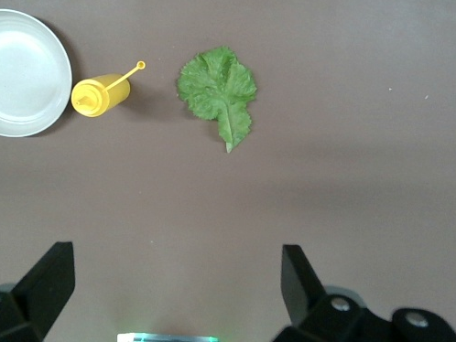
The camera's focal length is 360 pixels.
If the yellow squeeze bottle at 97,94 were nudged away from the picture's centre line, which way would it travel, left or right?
left
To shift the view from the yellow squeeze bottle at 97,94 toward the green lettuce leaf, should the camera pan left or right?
right
